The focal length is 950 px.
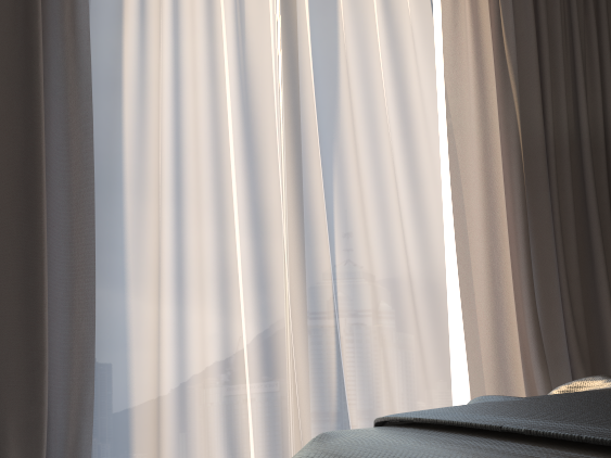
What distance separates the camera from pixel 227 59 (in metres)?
3.56

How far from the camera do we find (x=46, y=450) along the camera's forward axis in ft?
10.2

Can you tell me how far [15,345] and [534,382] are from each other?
6.63 ft

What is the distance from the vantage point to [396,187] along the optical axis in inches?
151

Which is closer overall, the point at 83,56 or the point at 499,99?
the point at 83,56

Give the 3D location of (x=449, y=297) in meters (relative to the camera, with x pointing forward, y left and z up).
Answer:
(3.86, -0.59, -0.28)

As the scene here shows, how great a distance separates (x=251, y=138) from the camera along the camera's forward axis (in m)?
3.59

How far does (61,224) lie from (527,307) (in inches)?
72.8

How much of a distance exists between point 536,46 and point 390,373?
5.21 feet

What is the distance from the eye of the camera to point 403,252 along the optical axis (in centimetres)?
378

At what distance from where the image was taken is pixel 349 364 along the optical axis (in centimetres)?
369

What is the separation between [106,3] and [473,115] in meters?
1.54

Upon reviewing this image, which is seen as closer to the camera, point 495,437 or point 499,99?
point 495,437

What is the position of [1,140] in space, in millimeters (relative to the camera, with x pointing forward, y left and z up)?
(3130, 943, 276)

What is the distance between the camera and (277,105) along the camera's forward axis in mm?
3711

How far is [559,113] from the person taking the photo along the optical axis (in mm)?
4189

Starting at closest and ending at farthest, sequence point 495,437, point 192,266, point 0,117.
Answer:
1. point 495,437
2. point 0,117
3. point 192,266

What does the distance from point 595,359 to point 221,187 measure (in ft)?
5.92

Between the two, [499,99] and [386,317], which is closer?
[386,317]

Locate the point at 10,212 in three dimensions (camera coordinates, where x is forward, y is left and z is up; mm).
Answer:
(3105, 911, 51)

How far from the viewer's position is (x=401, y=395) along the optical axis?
3740mm

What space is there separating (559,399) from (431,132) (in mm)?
2423

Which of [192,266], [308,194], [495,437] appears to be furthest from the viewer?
[308,194]
